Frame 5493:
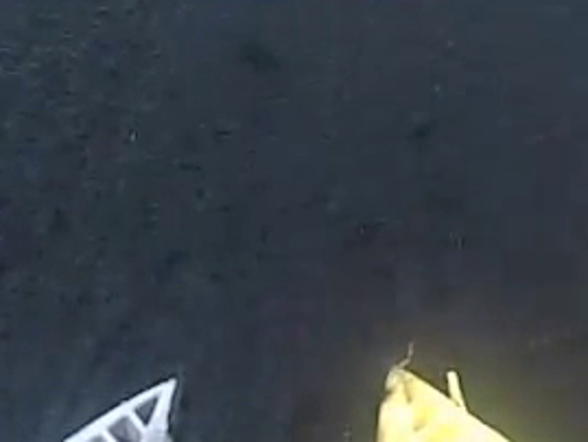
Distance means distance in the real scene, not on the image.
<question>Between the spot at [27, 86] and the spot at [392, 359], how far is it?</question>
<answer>13.7 centimetres.</answer>
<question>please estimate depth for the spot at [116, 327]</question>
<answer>24.2 centimetres.</answer>
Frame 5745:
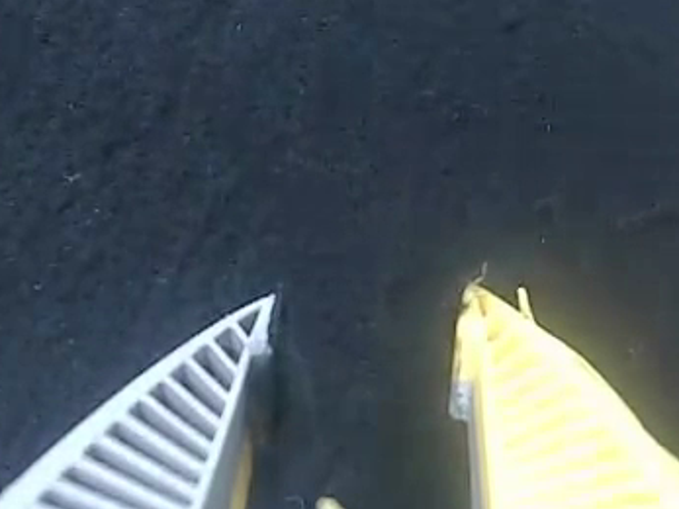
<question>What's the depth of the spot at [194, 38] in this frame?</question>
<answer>22.3 centimetres.</answer>
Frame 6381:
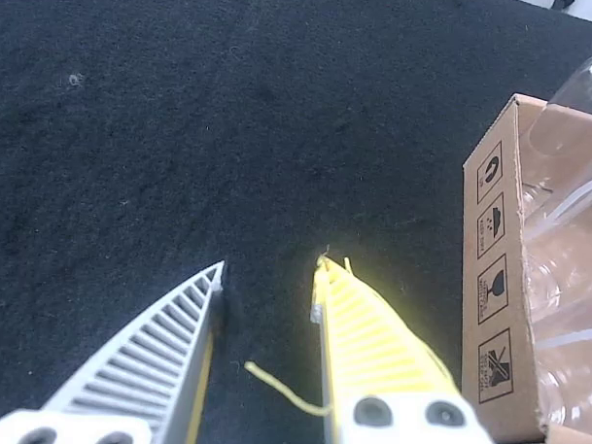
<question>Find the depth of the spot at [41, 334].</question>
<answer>15.7 centimetres.</answer>
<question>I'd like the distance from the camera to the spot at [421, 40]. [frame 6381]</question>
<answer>28.9 centimetres.</answer>
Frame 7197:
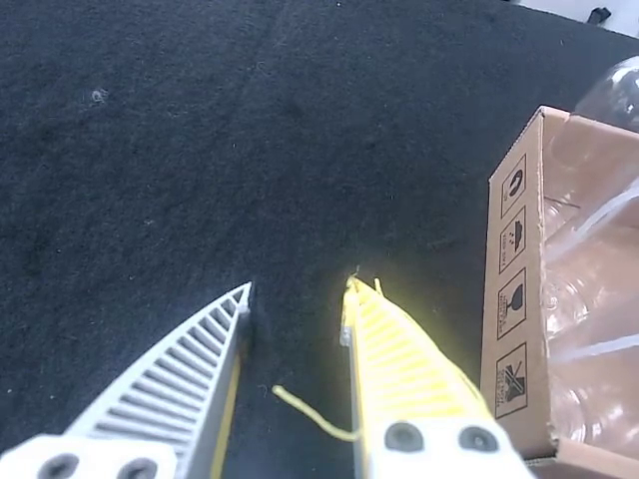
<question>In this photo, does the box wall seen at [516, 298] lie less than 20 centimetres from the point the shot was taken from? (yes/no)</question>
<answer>Yes.</answer>
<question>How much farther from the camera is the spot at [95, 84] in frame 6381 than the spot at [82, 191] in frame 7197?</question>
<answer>3.6 centimetres.</answer>
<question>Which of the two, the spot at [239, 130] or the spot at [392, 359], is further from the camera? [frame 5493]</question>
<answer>The spot at [239, 130].</answer>
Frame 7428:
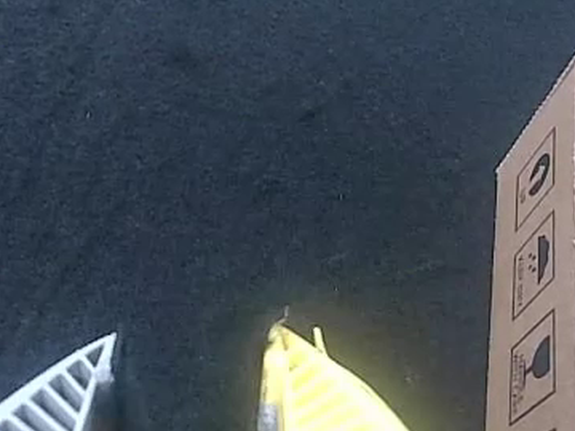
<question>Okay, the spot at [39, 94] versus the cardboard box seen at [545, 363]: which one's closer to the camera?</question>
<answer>The cardboard box seen at [545, 363].</answer>
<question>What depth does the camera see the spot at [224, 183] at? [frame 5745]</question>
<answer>19.8 centimetres.</answer>
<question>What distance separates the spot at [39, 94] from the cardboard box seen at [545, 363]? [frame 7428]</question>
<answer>16.5 centimetres.</answer>
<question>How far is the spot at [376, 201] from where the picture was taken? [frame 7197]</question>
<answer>21.0 centimetres.</answer>
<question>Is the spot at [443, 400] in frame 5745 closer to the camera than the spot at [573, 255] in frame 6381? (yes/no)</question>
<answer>Yes.</answer>
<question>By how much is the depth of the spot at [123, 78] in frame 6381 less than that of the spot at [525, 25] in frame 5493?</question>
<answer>8.2 centimetres.</answer>
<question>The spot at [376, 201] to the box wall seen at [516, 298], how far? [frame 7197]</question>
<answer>7.7 centimetres.</answer>
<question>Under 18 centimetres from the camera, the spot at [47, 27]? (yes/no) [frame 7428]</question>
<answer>No.</answer>
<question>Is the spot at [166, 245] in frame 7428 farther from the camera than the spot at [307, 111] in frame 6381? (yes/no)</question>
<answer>No.</answer>
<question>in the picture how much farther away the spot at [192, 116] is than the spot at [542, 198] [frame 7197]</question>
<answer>7.4 centimetres.</answer>
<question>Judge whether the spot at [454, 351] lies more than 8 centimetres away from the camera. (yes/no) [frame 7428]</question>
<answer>Yes.</answer>
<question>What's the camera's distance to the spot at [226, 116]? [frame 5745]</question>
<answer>20.8 centimetres.</answer>
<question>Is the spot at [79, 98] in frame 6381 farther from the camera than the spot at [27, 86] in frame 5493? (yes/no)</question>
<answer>No.</answer>
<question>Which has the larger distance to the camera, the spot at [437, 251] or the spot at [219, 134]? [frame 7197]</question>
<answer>The spot at [219, 134].</answer>
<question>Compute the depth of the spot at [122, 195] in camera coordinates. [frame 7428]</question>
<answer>20.5 centimetres.</answer>
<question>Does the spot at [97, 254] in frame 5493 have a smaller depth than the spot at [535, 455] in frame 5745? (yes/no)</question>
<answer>No.</answer>
